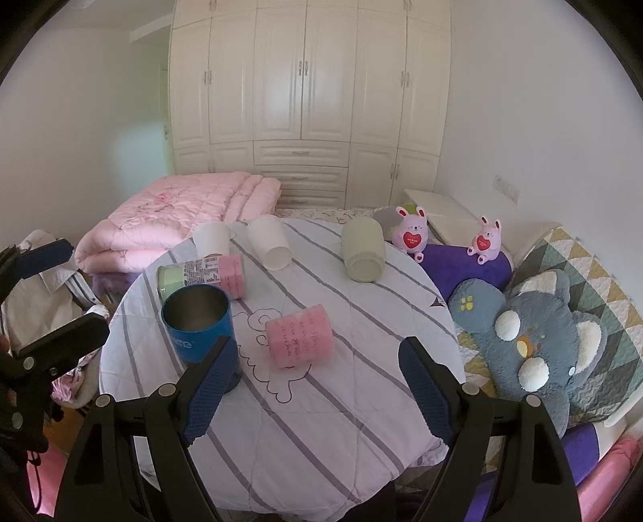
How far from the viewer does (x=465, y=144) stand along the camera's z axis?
1336 millimetres

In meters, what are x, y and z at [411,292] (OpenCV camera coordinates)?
(0.152, 0.028, 0.381)

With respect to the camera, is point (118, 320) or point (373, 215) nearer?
point (118, 320)

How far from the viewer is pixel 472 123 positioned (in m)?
1.20

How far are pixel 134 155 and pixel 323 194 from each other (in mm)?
2424

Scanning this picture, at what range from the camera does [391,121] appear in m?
1.63

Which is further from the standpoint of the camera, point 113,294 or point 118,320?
point 113,294

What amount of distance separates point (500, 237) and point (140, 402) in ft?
3.13

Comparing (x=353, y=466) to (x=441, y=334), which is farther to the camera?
(x=441, y=334)

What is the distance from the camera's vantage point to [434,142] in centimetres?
169.2

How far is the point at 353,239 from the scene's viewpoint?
1.313ft

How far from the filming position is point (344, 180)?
6.427ft

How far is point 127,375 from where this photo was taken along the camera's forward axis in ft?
0.74

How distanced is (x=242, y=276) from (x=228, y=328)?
0.14 m

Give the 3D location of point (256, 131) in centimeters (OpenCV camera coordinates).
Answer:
(-48.5, -116.0, 171.8)

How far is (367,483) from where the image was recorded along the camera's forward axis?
0.552 ft

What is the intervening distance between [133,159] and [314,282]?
3185mm

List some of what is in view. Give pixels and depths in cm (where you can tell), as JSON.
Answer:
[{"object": "pink cup", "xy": [300, 335], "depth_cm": 24.8}, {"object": "blue metal cup", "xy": [199, 323]}, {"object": "grey plush toy", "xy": [539, 333]}, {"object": "folded pink quilt", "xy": [181, 213], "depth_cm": 99.3}, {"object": "grey-green cup", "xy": [363, 249], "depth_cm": 37.4}, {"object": "round striped table", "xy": [322, 422], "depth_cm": 21.7}]
